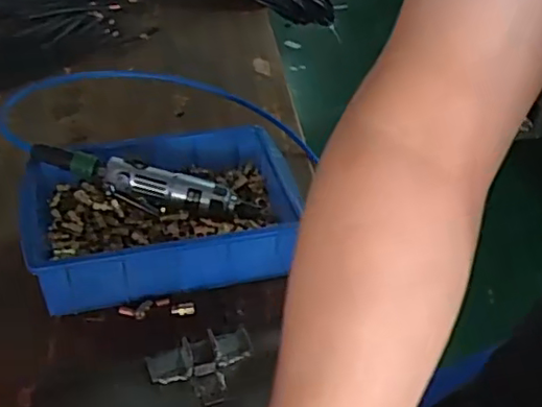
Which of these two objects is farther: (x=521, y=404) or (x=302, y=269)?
(x=521, y=404)

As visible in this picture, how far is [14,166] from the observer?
87.0cm

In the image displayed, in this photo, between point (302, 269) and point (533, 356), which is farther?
point (533, 356)

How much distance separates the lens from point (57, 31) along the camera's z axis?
1128mm

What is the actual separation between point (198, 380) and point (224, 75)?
0.628m

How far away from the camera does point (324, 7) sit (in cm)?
143.7

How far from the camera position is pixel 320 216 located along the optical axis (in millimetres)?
332

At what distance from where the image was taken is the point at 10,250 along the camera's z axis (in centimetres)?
68.0

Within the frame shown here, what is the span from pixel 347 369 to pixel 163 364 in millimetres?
324

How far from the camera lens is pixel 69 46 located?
3.644 feet

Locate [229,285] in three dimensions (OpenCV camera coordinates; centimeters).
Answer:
(-4.7, 9.2, 71.6)

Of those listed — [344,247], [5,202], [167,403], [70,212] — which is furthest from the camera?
[5,202]

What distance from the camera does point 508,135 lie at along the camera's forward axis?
330mm

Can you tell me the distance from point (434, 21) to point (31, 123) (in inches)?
31.07

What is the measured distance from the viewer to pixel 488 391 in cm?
56.1

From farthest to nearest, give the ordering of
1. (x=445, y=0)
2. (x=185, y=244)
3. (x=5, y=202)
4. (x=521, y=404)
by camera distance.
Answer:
1. (x=5, y=202)
2. (x=185, y=244)
3. (x=521, y=404)
4. (x=445, y=0)

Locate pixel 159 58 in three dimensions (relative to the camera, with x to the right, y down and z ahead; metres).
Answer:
(-0.194, -0.250, 1.111)

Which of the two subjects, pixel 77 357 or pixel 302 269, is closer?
pixel 302 269

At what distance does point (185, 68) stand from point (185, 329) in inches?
22.29

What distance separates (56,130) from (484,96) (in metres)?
0.792

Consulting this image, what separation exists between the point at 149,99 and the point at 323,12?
23.21 inches

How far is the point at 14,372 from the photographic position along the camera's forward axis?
61.7 cm

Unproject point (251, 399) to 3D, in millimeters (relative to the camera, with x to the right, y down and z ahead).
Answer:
(-18, 179, 584)
